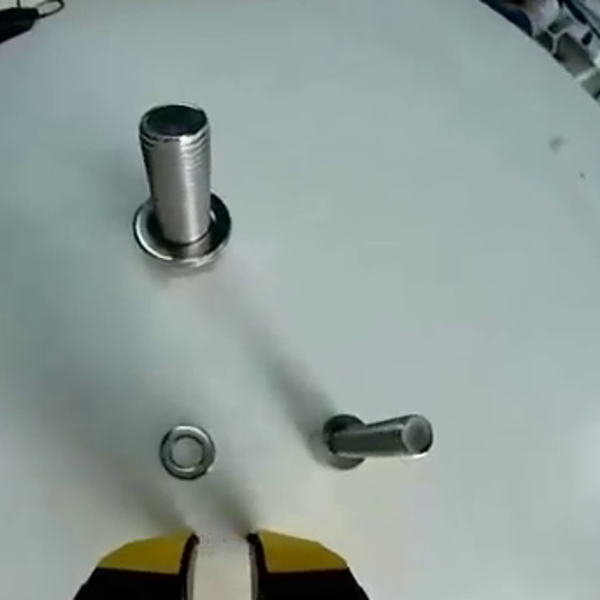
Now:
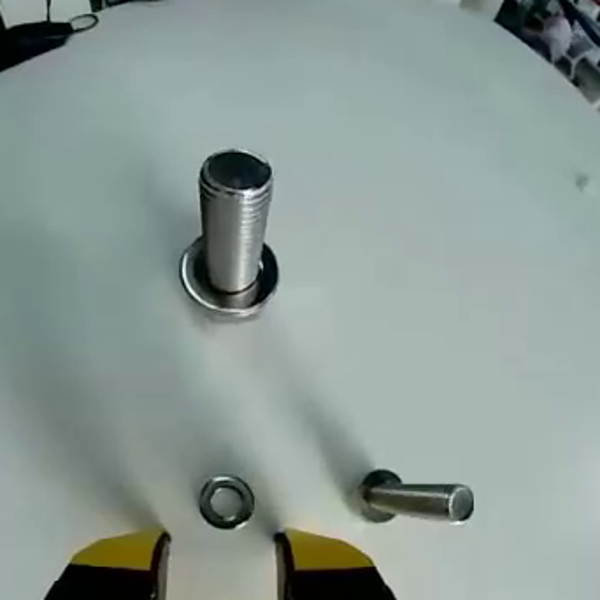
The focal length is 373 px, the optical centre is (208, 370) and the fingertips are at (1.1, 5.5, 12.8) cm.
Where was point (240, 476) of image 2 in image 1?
[201, 425]
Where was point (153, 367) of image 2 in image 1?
[113, 323]
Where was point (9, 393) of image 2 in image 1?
out of view
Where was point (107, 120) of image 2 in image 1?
[70, 97]
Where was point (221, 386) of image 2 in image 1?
[180, 338]
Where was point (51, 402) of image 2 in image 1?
[20, 369]
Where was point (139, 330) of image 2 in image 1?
[98, 289]
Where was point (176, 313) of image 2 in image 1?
[132, 269]
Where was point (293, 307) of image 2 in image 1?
[250, 257]
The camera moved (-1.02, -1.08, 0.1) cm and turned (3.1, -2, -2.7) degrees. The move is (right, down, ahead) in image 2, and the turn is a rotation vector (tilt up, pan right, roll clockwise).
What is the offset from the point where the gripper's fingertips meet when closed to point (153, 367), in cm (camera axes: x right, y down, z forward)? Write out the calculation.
In image 1: (113, 323)
Lens distortion: too large to triangulate
Depth ≈ 13.6 cm
Right of the camera = (x - centre x) × depth / focal length = (153 - 208) × 13.6 / 373 = -2.0 cm
Down from the camera = (y - centre y) × depth / focal length = (367 - 370) × 13.6 / 373 = -0.1 cm
Offset = (right, down, depth) - fingertips = (-2.0, -0.1, 13.6) - (1.1, 5.5, 12.8) = (-3.1, -5.6, 0.8) cm
Between the fingers? no
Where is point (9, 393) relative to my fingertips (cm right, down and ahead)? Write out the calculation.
In image 1: out of view, so can't triangulate
Depth ≈ 13.5 cm
Right of the camera ≈ -8.0 cm
Down from the camera ≈ 0.9 cm
Offset = (right, down, depth) - fingertips = (-8.0, 0.9, 13.5) - (1.1, 5.5, 12.8) = (-9.1, -4.6, 0.7) cm
Between the fingers? no
